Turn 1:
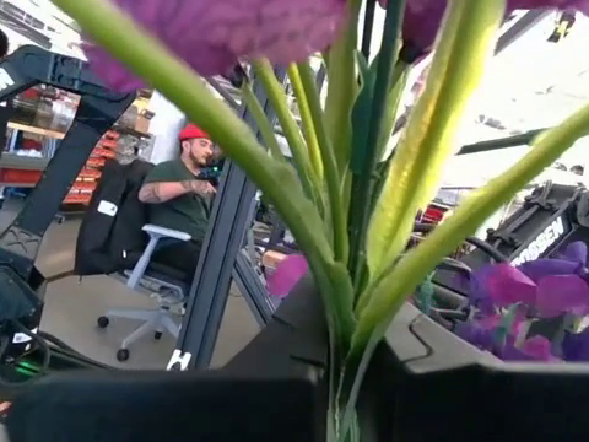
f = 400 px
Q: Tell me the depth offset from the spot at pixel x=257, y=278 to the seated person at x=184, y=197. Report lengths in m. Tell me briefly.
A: by 1.70 meters
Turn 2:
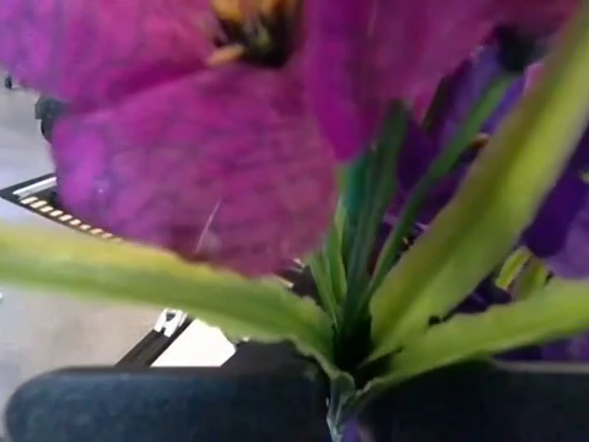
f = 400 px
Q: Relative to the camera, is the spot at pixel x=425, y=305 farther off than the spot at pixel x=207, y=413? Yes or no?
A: yes
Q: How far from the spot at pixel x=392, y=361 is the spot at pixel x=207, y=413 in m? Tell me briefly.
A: Somewhere around 0.04 meters.
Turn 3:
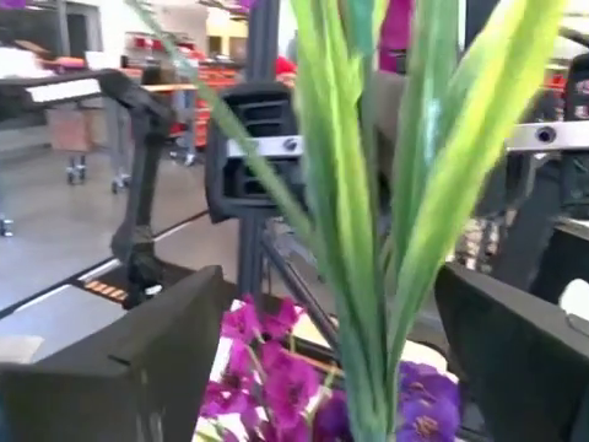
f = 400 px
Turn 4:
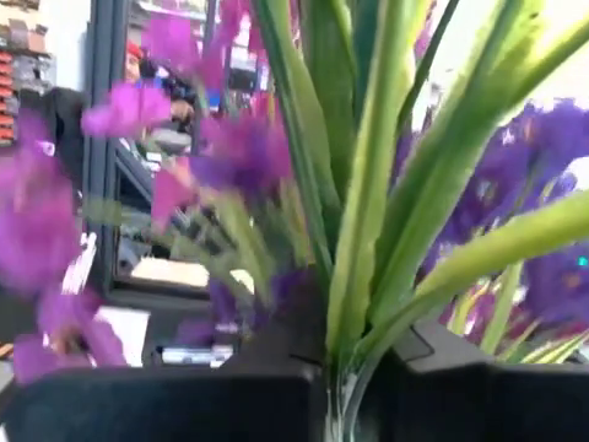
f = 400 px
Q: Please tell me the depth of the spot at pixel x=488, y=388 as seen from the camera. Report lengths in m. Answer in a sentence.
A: The depth is 0.04 meters.
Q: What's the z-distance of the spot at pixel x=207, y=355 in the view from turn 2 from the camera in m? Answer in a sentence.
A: That's 0.36 meters.
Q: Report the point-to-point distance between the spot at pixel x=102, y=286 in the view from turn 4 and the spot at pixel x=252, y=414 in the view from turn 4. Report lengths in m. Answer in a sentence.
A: That's roughly 0.59 meters.
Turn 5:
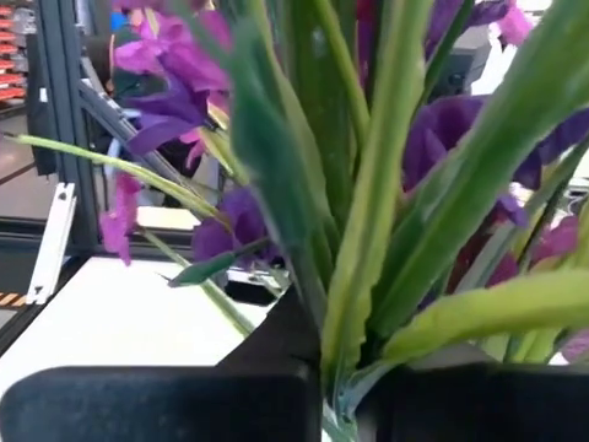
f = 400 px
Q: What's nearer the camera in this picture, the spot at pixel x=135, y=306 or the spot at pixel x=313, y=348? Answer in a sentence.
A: The spot at pixel x=313, y=348 is closer.
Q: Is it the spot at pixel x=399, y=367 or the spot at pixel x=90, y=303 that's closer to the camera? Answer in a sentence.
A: The spot at pixel x=399, y=367 is closer to the camera.
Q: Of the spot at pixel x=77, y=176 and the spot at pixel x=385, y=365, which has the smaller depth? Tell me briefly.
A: The spot at pixel x=385, y=365, it seems.
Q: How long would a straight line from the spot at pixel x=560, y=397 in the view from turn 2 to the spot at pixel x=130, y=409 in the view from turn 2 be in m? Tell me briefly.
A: approx 0.04 meters
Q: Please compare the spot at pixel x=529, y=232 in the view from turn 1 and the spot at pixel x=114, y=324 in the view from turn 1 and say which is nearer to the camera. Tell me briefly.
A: the spot at pixel x=529, y=232 in the view from turn 1
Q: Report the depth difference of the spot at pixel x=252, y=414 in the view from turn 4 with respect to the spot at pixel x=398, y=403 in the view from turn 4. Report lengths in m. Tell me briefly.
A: Approximately -0.03 meters.
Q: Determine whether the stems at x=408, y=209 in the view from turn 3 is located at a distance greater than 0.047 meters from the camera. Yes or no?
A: yes
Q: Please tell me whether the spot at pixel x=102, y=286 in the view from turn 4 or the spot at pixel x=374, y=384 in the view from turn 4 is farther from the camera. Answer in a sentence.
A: The spot at pixel x=102, y=286 in the view from turn 4, it's more distant.
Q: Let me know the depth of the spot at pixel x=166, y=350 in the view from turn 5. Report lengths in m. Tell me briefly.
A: Close to 0.33 meters.
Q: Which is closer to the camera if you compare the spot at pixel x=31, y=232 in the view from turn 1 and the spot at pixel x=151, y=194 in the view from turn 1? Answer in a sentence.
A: The spot at pixel x=31, y=232 in the view from turn 1 sits closer.
